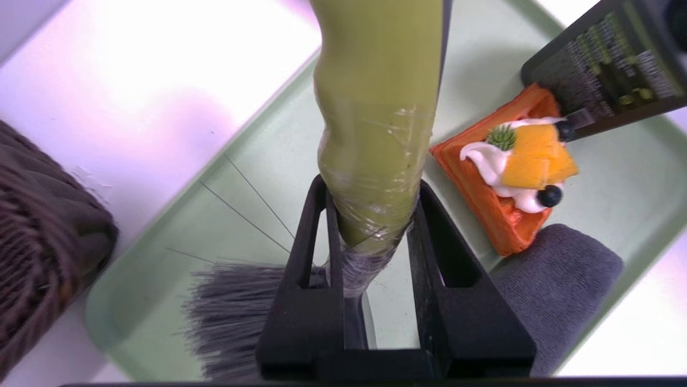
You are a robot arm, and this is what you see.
Find the distance between the spot at (232,132) and the camera. (Unit: cm)
25.2
I want to know how far the spot at (41,201) is from the camera. (Unit: cm)
14.8
Assess if the spot at (29,185) is at a larger distance from the camera than the spot at (645,298). (yes/no)
No.
Estimate depth: the spot at (123,202). (Unit: cm)
25.0
Tell me the distance from the camera to the spot at (167,158). (Unit: cm)
25.1
Would you say the spot at (404,272) sits under 9.9 centimeters away from the camera? (yes/no)
No.
Find the real distance, not the image one, between the spot at (29,185) and the spot at (167,158). (Unit: cm)
10.5
